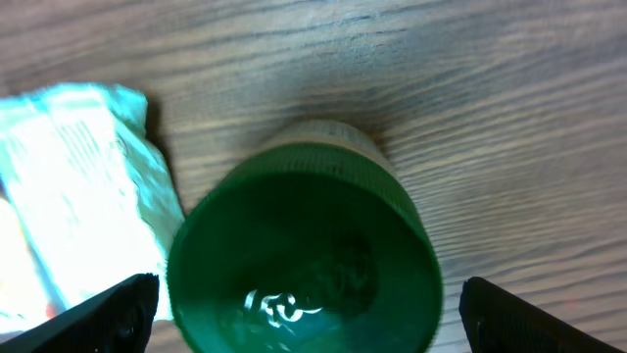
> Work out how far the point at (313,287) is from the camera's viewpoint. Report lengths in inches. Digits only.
2.5
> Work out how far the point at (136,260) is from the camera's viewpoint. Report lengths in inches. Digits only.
5.8
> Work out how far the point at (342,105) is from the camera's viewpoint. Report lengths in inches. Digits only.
5.6
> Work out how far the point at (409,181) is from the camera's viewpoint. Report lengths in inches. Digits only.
5.9
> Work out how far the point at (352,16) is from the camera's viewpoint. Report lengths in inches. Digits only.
5.2
